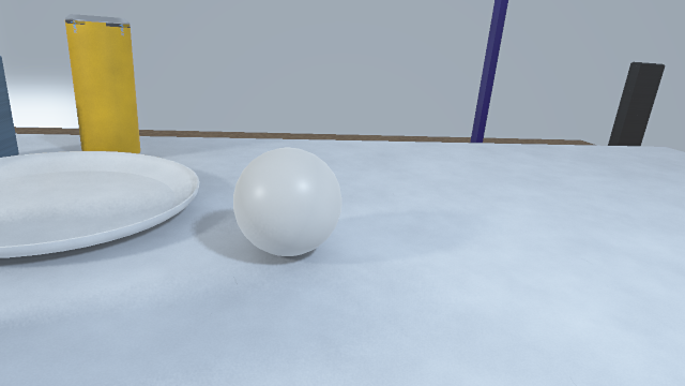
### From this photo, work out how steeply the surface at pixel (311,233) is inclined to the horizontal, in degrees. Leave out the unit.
76

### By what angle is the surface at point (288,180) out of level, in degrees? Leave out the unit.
49

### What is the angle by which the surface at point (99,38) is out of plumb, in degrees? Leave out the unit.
0

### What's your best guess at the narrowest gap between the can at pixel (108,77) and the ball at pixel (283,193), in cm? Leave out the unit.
21.0

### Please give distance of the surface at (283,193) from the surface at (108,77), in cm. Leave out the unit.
26.6

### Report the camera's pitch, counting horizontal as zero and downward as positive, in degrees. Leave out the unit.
19

